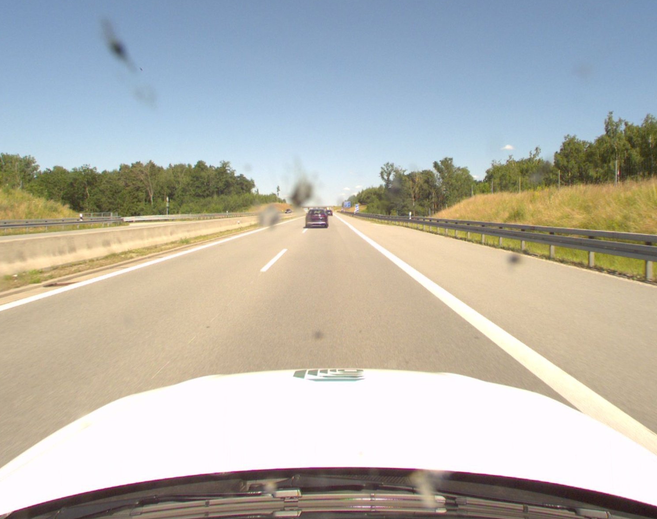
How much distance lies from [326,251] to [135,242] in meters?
7.04

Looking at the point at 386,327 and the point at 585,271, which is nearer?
the point at 386,327

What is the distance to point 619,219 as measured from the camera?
15.3m

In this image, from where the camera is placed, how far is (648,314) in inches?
242

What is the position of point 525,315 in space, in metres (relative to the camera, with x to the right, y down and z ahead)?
(2.76, 0.75, 6.19)

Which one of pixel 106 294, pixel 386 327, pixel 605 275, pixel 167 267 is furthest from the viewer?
pixel 167 267

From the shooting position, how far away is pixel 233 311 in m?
6.67

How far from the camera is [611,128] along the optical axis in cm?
6845

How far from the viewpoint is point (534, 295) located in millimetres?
7457

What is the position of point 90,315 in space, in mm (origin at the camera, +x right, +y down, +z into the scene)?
(-3525, 799, 6462)

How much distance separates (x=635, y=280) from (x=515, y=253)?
5415 mm

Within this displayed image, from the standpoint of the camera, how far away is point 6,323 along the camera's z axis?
601 cm

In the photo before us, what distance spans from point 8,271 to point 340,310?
305 inches

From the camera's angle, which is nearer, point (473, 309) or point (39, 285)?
point (473, 309)

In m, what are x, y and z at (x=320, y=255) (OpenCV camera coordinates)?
(-0.28, -0.18, 14.49)

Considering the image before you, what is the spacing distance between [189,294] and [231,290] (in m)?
0.77

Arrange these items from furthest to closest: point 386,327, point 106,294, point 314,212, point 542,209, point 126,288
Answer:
point 314,212, point 542,209, point 126,288, point 106,294, point 386,327

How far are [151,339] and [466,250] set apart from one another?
12.6 metres

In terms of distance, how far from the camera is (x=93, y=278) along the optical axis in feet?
32.6

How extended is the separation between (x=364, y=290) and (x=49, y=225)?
3144cm

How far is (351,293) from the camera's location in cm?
792

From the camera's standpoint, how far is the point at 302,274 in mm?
10144

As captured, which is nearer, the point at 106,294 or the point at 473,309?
the point at 473,309
